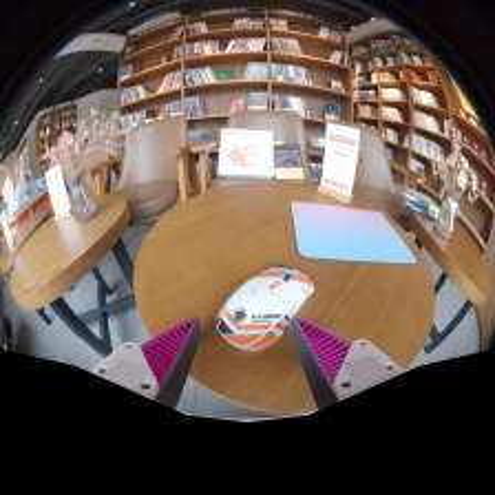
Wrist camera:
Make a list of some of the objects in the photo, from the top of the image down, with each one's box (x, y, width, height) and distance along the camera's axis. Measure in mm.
book: [247, 93, 20, 17], 1436 mm
book: [230, 97, 13, 16], 1608 mm
book: [325, 104, 15, 15], 1504 mm
beige leather chair: [190, 110, 122, 82], 928 mm
beige leather chair: [115, 117, 73, 108], 980 mm
beige leather chair: [336, 119, 75, 111], 991 mm
white sign with wooden base: [318, 124, 42, 79], 445 mm
white framed picture: [217, 128, 57, 51], 931 mm
book: [274, 144, 31, 35], 922 mm
pink blue mouse pad: [292, 201, 123, 62], 348 mm

